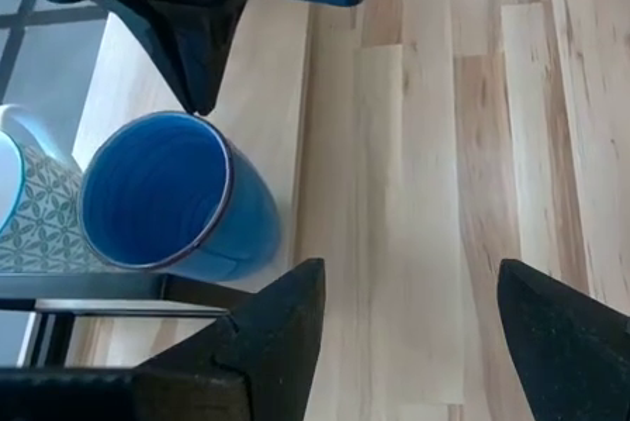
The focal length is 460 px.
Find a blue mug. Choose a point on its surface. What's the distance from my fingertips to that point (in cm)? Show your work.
Where the fingertips would meet: at (419, 281), depth: about 11.0 cm
Blue mug: at (179, 210), depth: about 28.9 cm
Forward = object depth - fingertip depth = 28.9 - 11.0 = 17.9 cm
Right of the fingertips: about -13.6 cm
Down from the fingertips: about -1.3 cm
Total distance = sqrt(forward^2 + right^2 + down^2) = sqrt(17.9^2 + (-13.6)^2 + (-1.3)^2) = 22.5 cm
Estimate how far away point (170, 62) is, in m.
0.214
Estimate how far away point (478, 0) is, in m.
0.410
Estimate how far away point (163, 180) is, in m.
0.275
